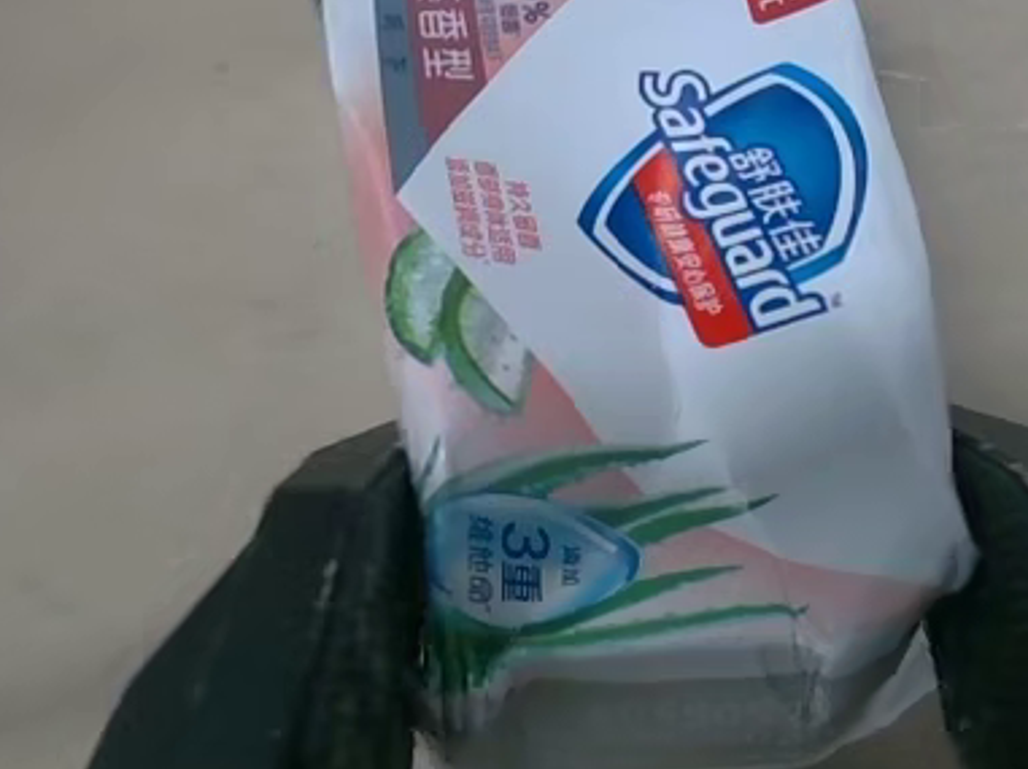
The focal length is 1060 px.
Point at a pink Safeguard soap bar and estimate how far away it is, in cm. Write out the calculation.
Location: (632, 195)
Edges: (380, 306), (916, 226)
Span in the image = √((916 - 380)² + (306 - 226)²) = 542 px
True span ≈ 4.9 cm
Distance from the camera = focal length × true span / span in the image = 1060 × 4.9 / 542 = 9.6 cm
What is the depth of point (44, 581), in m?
0.121
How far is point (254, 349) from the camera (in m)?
0.133
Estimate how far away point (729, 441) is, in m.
0.085
